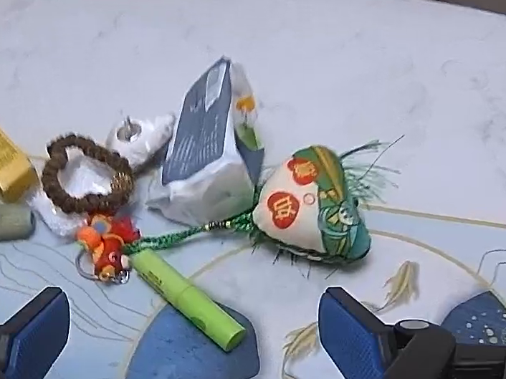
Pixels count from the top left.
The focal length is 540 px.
- object width the brown scrunchie seen at (90,203) (centimeters): 6.3
- the green tube seen at (185,297) distance from lens (centimeters): 30.0
- sensor-to-yellow box seen at (3,165) distance (centimeters): 37.0
- distance between the brown scrunchie seen at (90,203) and the yellow box seen at (3,165) (centimeters): 8.1
